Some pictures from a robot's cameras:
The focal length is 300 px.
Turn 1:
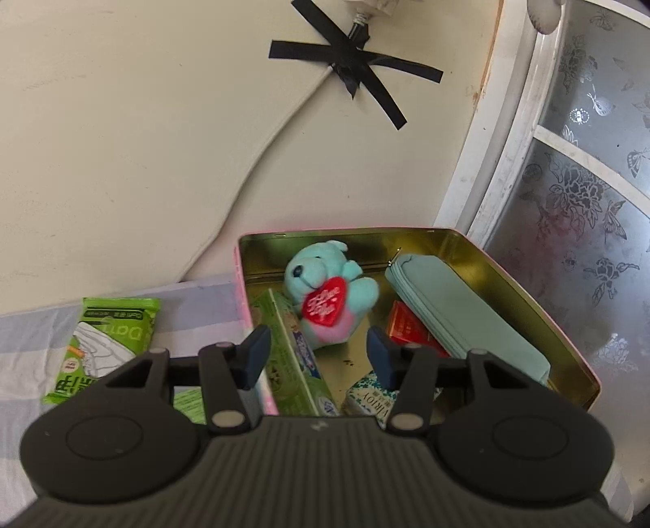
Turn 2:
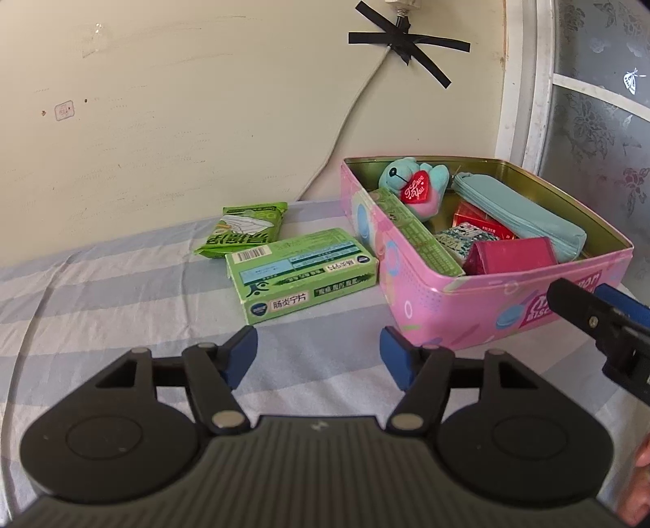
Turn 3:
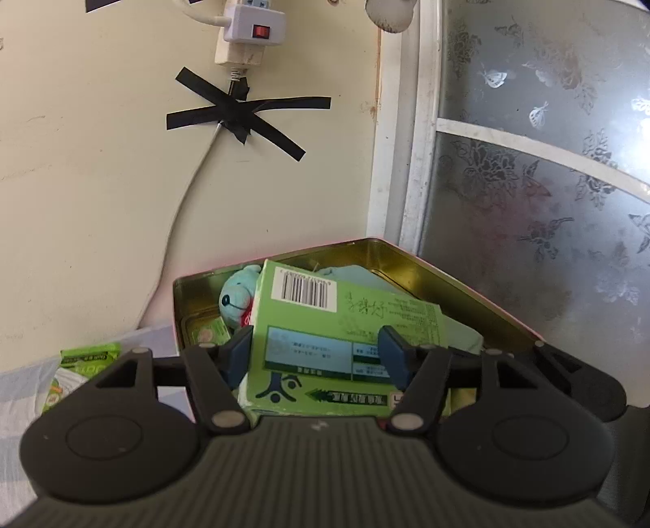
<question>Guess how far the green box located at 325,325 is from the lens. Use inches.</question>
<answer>about 5.3 inches</answer>
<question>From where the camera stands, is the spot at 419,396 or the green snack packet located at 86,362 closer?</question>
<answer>the spot at 419,396</answer>
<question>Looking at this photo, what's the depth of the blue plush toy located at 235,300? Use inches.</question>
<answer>about 12.0 inches</answer>
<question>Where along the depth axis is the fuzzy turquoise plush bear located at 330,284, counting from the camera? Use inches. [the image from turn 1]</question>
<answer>about 10.4 inches</answer>
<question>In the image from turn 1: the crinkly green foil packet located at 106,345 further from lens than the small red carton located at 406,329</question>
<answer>no</answer>
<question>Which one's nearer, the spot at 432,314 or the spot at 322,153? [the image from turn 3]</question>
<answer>the spot at 432,314</answer>
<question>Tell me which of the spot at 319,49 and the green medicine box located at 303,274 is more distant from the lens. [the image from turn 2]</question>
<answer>the spot at 319,49</answer>
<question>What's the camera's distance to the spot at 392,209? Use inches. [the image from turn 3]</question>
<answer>about 20.6 inches</answer>
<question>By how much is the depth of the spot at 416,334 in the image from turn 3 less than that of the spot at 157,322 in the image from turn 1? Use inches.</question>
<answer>4.6 inches</answer>
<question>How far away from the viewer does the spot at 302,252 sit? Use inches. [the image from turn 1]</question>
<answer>about 11.5 inches</answer>
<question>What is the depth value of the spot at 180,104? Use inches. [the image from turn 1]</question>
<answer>about 8.6 inches</answer>
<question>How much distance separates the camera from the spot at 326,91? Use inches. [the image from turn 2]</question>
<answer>about 15.0 inches</answer>
